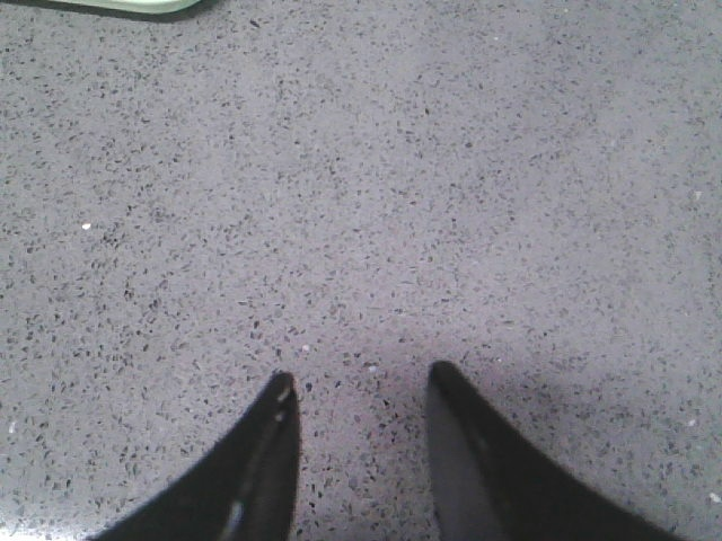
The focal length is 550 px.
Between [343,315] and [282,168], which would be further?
[282,168]

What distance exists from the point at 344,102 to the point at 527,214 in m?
0.102

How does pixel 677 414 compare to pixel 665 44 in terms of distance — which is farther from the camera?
pixel 665 44

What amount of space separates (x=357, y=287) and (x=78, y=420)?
0.116m

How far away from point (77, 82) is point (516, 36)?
22.1 centimetres

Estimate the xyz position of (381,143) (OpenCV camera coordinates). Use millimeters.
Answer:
(12, -54, 263)

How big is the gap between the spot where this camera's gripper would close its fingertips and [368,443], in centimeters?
10.2

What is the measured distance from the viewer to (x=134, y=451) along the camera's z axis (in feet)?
0.665

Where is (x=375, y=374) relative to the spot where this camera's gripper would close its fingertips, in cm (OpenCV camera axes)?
(0.4, 1.5, 10.4)

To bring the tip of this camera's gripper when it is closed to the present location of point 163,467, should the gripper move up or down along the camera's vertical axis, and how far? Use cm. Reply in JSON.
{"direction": "down", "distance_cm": 4.4}

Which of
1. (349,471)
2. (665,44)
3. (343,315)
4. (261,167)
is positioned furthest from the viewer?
(665,44)

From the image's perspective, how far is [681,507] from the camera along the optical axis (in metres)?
0.213

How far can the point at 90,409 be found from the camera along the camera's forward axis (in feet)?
0.678

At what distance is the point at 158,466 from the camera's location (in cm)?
20.1

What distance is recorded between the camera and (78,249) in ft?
0.754

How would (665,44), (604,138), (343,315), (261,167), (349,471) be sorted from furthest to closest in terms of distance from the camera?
(665,44) > (604,138) > (261,167) > (343,315) > (349,471)

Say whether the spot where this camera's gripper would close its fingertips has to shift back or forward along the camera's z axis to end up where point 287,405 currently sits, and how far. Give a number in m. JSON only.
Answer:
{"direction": "back", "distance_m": 0.020}

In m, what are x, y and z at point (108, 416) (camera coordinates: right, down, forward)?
(-0.092, 0.059, 0.206)

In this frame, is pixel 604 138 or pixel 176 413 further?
pixel 604 138

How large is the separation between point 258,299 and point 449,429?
0.491 ft

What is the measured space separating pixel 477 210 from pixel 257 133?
10.8cm

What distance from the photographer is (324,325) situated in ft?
0.744

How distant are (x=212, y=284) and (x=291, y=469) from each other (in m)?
0.144

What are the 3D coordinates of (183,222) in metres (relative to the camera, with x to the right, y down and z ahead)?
(-0.075, -0.015, 0.239)

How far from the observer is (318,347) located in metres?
0.223

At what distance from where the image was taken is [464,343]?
0.229 meters

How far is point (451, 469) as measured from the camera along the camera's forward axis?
0.091 meters
